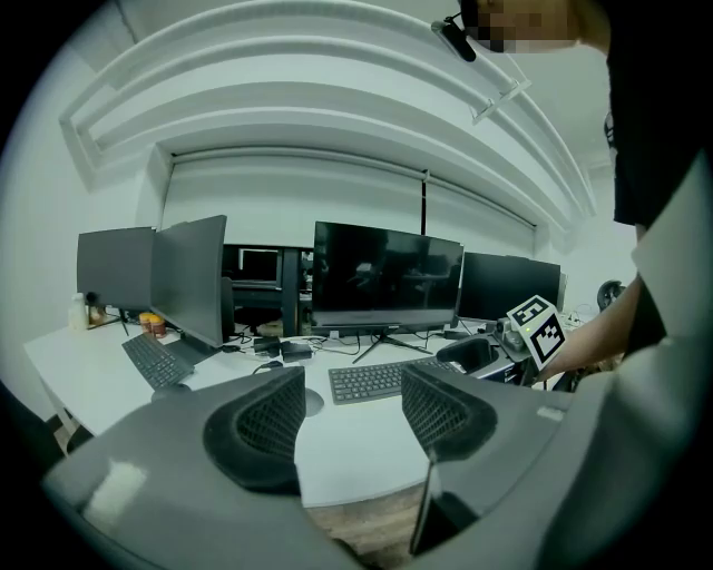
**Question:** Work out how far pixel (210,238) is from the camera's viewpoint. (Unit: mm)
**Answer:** about 332 millimeters

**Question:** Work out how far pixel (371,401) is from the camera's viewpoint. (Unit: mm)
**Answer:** about 372 millimeters

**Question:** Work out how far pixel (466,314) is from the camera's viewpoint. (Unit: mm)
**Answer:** about 705 millimeters

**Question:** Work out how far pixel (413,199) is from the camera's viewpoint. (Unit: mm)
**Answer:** about 1042 millimeters

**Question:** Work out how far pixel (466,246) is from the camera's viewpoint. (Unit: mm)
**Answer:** about 1179 millimeters

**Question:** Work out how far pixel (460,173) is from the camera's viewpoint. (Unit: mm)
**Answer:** about 935 millimeters

